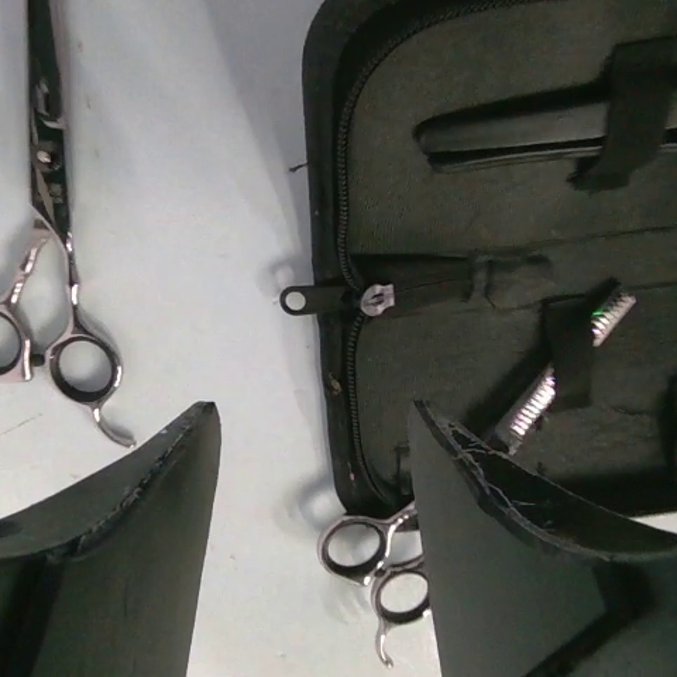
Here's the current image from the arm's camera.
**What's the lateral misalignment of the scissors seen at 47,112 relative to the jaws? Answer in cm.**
7.8 cm to the left.

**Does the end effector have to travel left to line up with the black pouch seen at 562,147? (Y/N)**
N.

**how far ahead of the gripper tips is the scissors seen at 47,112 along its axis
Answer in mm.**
84 mm.

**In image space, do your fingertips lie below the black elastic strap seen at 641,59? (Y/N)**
Y.

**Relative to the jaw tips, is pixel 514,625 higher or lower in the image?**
Lower.

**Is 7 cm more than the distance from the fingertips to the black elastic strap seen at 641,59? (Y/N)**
N.

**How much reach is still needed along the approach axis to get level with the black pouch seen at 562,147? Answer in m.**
0.084 m.

